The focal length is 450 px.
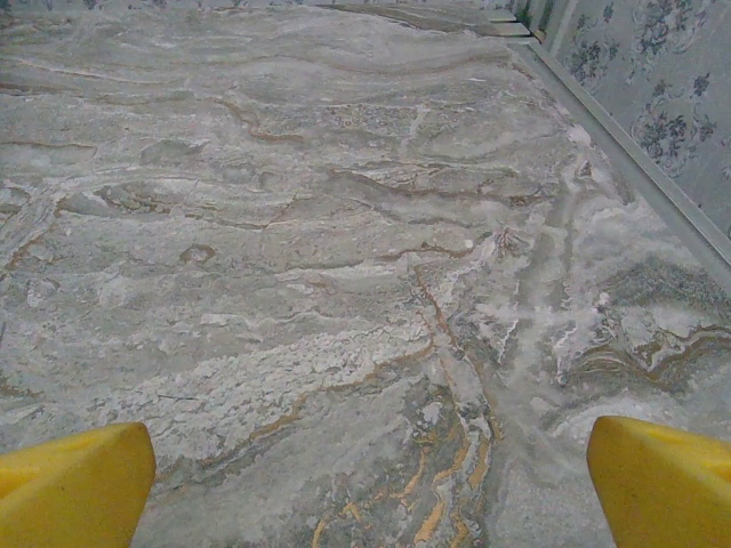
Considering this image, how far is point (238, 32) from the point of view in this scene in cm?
33.1

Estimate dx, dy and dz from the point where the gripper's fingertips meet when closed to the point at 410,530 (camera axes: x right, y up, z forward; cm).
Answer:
(1.2, -4.2, 4.1)

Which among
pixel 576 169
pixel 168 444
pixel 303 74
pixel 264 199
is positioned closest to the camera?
pixel 168 444

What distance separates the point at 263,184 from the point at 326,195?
0.108ft

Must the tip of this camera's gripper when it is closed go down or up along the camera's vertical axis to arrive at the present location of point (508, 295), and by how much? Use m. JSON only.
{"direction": "up", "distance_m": 0.026}

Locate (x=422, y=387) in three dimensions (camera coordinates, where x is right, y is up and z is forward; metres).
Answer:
(0.020, -0.041, 0.163)

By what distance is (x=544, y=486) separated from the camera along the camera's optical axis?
0.474ft

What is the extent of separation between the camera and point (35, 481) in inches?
2.67

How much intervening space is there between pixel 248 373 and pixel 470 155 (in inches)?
6.73

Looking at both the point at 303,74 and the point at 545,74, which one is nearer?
the point at 303,74

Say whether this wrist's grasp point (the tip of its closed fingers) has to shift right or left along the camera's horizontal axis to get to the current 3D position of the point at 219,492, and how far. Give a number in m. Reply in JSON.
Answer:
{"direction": "left", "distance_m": 0.047}

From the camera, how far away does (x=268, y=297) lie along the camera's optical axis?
18.4 centimetres

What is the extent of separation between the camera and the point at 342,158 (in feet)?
0.803

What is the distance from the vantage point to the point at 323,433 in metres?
0.151

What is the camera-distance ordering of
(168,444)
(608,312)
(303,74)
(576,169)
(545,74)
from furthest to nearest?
(545,74) → (303,74) → (576,169) → (608,312) → (168,444)

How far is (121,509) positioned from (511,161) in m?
0.238

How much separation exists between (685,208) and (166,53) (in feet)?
1.217

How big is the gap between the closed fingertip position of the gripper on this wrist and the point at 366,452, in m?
0.059

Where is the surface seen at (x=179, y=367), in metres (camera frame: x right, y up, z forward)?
(-0.068, -0.034, 0.163)

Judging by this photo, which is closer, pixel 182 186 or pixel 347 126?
pixel 182 186

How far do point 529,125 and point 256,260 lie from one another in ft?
0.628

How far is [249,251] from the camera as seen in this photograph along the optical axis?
0.199 m

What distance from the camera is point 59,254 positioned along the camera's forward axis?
19.1 cm

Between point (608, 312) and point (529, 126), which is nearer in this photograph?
point (608, 312)

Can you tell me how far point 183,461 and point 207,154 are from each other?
16.1 cm

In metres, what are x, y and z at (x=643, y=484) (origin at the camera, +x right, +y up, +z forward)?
(0.048, -0.036, 0.077)

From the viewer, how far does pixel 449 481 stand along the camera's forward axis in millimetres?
144
